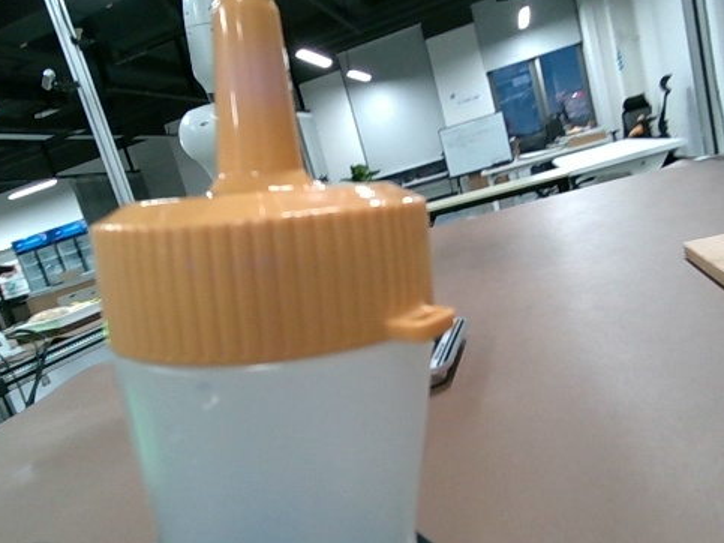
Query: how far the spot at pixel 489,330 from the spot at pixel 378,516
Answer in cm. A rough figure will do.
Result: Looks like 52 centimeters.
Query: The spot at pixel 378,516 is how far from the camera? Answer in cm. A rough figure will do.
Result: Maybe 8 centimeters.
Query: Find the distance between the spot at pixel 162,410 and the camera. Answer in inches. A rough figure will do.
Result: Maybe 3 inches.
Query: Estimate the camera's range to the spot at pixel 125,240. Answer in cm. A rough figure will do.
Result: Maybe 8 centimeters.
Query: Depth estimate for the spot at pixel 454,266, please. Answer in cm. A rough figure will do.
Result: 101 centimeters, roughly.
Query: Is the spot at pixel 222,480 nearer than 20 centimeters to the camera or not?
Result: yes
